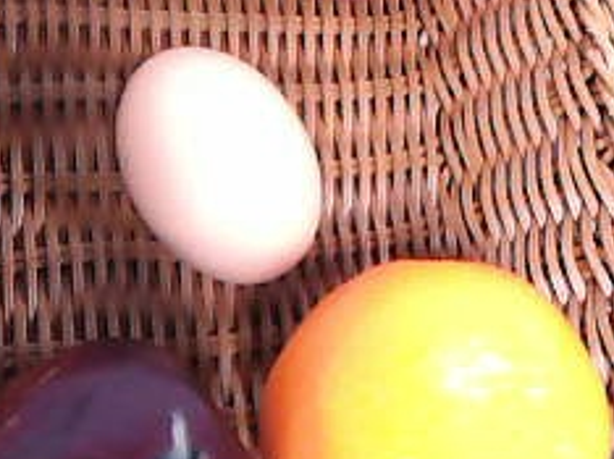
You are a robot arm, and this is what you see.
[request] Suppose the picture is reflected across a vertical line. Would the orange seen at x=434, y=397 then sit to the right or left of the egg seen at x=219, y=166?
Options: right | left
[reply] left
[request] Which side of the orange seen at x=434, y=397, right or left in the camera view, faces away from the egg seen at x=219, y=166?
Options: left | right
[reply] right
